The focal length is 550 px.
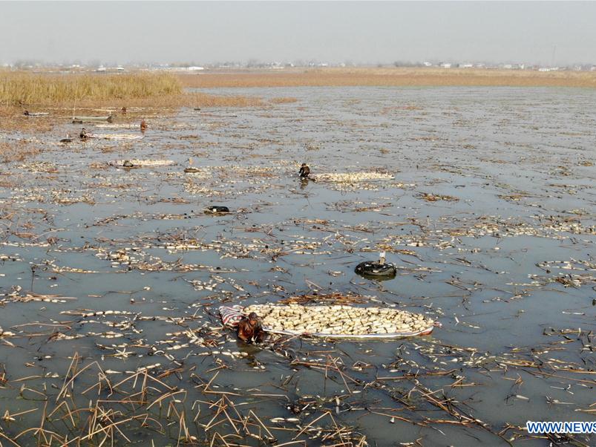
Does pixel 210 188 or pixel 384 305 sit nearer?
pixel 384 305

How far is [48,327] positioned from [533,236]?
9.98 metres

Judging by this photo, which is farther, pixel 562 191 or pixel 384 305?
pixel 562 191

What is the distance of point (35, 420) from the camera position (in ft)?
19.3

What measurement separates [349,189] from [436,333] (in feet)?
30.0

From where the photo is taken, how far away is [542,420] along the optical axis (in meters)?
6.10

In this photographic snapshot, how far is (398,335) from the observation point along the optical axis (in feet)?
25.4

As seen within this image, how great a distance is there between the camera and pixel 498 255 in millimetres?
11152

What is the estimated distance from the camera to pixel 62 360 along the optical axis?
702 cm

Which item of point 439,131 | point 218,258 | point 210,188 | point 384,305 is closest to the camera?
point 384,305

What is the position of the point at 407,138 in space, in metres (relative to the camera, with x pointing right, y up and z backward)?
(5.56, 4.33, -28.12)

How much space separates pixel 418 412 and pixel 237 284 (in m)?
4.23

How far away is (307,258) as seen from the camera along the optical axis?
10.8m

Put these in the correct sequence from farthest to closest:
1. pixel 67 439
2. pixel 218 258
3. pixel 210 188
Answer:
pixel 210 188 > pixel 218 258 > pixel 67 439

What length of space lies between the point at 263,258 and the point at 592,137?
24827 mm

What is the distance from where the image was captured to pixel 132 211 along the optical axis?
13.6 meters

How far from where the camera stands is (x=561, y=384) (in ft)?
22.2

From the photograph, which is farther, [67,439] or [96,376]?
[96,376]

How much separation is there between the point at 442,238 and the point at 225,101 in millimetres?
38409

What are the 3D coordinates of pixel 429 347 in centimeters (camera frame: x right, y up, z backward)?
(179, -169, -750)

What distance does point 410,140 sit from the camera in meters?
27.3

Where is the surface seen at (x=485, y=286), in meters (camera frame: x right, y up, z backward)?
(3.27, -1.10, -9.59)

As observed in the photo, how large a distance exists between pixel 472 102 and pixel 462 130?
23268mm
